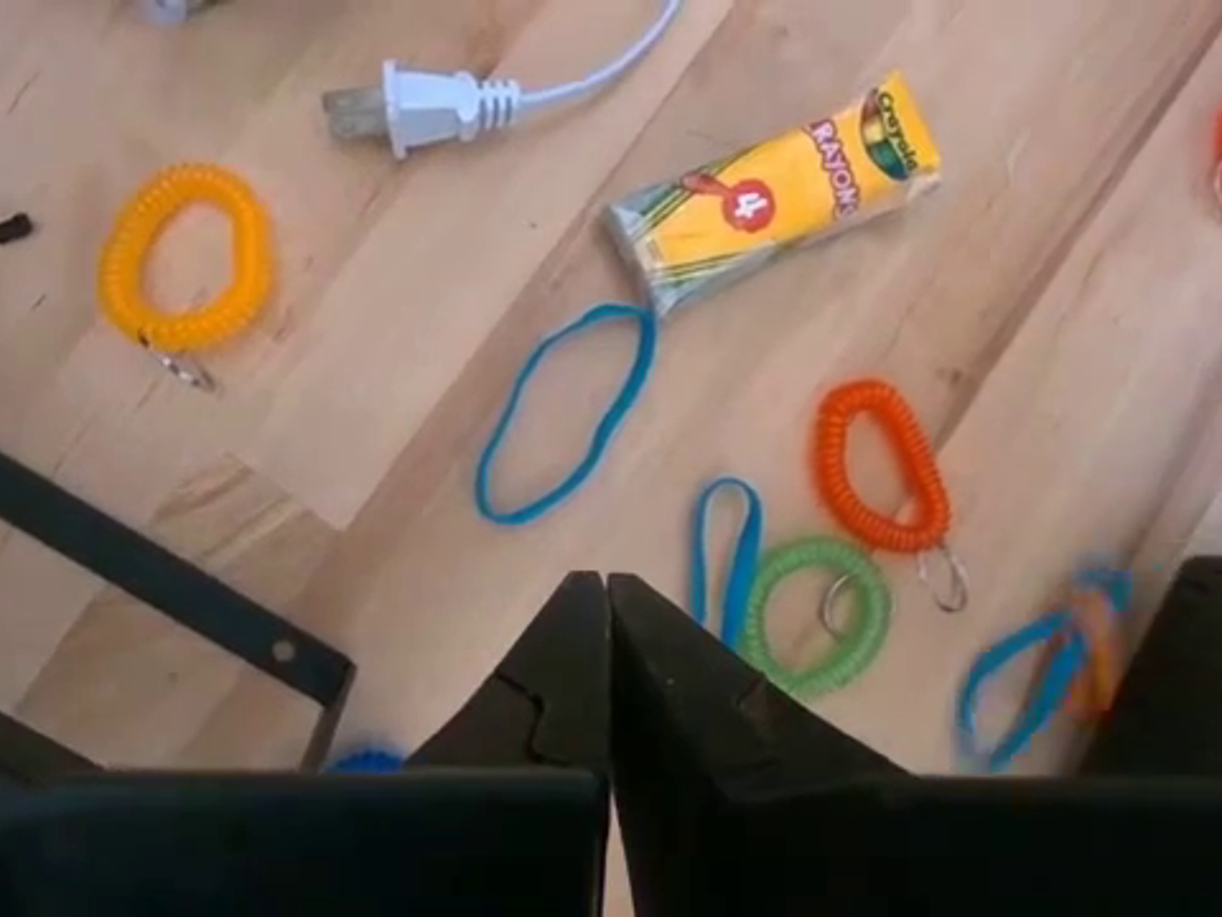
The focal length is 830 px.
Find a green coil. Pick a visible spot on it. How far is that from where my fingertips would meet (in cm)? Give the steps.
Where the fingertips would meet: pixel (616, 605), depth ≈ 10.9 cm
Green coil: pixel (815, 551), depth ≈ 25.7 cm
Ahead = object depth - fingertip depth = 25.7 - 10.9 = 14.8 cm
Right of the fingertips ≈ 7.7 cm
Down from the fingertips ≈ 0.9 cm
Distance = sqrt(ahead^2 + right^2 + down^2) = sqrt(14.8^2 + 7.7^2 + 0.9^2) = 16.7 cm
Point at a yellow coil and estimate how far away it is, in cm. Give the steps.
Location: (189, 182)
Opposite edges: (149, 344), (233, 176)
Apparent size = sqrt((233 - 149)^2 + (344 - 176)^2) = 188 px
Real size ≈ 5.5 cm
Distance from the camera = focal length * real size / apparent size = 830 * 5.5 / 188 = 24.3 cm
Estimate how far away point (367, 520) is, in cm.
24.3
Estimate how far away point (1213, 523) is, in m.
0.279
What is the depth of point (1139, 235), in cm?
27.5
